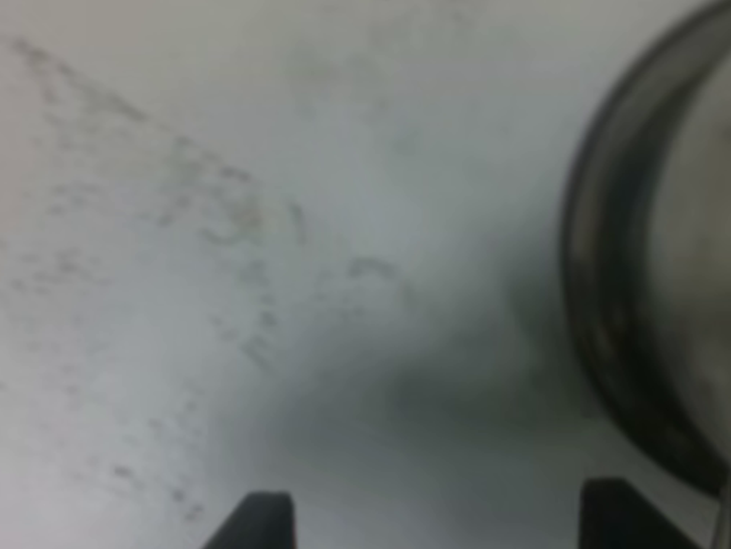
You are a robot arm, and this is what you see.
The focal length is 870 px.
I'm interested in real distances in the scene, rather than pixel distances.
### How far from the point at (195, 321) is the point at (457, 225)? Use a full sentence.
The actual distance between the point at (457, 225) and the point at (195, 321) is close to 0.051 meters.

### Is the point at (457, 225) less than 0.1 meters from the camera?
No.

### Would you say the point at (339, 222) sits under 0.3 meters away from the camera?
Yes.

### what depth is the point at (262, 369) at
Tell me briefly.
The depth of the point at (262, 369) is 0.161 meters.

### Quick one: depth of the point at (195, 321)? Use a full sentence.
Measured from the camera, the point at (195, 321) is 0.161 meters away.

